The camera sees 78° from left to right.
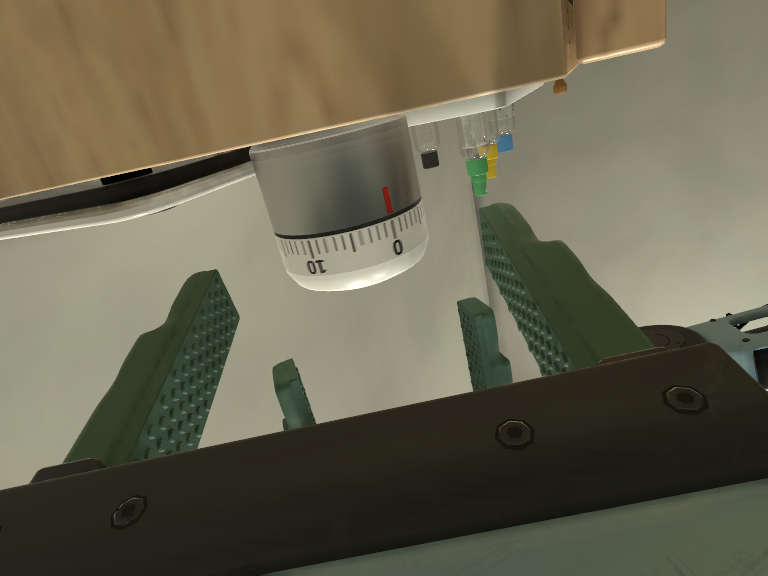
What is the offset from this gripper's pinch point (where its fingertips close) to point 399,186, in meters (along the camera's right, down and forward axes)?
(0.015, -0.029, 0.020)

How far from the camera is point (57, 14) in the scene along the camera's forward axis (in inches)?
6.15

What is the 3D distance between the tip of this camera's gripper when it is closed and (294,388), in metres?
0.08

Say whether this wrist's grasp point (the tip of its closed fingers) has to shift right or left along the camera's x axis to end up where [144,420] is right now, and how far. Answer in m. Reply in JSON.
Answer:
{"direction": "left", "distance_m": 0.039}

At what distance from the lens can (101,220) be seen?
19.3 cm

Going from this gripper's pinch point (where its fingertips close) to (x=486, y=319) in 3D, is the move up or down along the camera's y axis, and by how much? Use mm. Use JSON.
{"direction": "down", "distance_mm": 22}

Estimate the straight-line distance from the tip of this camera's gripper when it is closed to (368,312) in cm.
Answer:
75.4

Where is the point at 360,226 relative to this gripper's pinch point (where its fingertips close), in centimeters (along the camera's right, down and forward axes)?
(0.1, -1.5, 1.9)

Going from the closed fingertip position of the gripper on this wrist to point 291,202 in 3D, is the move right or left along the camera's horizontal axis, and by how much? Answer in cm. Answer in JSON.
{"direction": "left", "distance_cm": 2.3}

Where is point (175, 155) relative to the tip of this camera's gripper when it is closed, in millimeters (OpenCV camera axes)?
(-62, -38, 10)

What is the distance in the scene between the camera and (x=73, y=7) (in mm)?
152

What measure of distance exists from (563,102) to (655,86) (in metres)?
0.24

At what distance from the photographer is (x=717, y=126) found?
1.29 metres

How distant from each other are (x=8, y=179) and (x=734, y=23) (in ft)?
5.13

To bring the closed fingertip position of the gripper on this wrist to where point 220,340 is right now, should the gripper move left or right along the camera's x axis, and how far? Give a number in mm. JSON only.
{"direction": "left", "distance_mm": 38}

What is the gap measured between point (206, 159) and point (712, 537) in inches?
9.42

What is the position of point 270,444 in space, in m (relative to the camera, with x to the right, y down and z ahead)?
(-0.016, 0.022, 0.066)

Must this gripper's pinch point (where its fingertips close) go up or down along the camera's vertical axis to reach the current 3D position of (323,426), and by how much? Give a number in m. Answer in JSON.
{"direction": "down", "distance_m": 0.027}

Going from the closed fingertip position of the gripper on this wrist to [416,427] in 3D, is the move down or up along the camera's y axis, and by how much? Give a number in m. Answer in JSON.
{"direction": "down", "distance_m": 0.026}

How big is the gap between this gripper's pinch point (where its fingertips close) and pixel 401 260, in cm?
3.1
